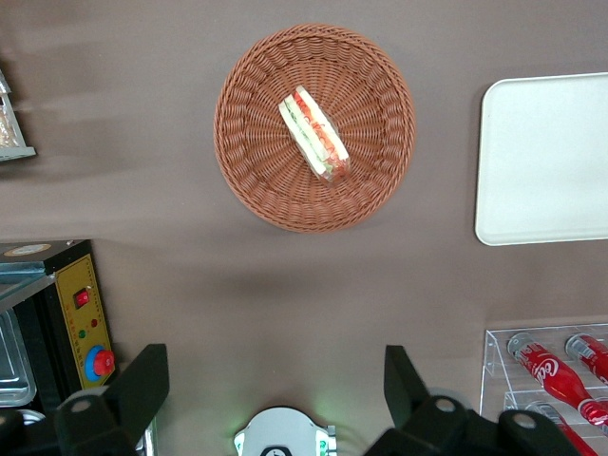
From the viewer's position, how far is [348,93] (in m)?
0.558

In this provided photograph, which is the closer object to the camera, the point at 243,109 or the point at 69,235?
the point at 243,109

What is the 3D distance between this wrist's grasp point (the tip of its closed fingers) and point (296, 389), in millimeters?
608

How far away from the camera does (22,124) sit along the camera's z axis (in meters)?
0.587

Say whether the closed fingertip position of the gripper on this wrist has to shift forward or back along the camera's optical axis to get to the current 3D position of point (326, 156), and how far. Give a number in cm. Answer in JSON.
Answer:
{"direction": "forward", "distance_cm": 31.1}

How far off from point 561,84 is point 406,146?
271mm

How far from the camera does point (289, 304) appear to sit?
66.7 centimetres

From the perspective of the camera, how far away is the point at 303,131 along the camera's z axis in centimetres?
50.3

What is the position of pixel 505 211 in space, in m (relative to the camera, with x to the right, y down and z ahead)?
(0.335, -0.036, 0.617)

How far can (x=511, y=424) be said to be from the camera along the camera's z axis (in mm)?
94

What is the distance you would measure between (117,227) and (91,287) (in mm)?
111

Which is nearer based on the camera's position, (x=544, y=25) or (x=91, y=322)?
(x=544, y=25)

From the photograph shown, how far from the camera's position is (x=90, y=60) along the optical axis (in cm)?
56.1

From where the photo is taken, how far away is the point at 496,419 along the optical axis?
0.728 metres

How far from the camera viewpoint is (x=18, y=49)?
559 mm

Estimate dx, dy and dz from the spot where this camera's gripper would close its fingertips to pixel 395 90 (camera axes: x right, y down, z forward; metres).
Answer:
(0.138, -0.254, 0.356)

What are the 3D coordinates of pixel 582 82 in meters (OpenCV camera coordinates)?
(0.425, -0.232, 0.564)

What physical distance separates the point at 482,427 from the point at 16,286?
58.3cm

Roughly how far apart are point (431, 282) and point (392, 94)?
329 millimetres

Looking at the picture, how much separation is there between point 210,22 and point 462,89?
0.397 meters

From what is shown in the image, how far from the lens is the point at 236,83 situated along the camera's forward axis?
1.713 feet

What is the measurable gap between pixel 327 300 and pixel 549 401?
0.486 m

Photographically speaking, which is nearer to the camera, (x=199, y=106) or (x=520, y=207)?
(x=199, y=106)

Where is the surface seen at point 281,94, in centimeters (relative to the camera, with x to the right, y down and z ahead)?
(-3.8, -21.1, 56.0)

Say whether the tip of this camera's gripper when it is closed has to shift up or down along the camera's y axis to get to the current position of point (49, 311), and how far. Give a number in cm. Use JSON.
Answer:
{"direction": "down", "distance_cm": 6.0}
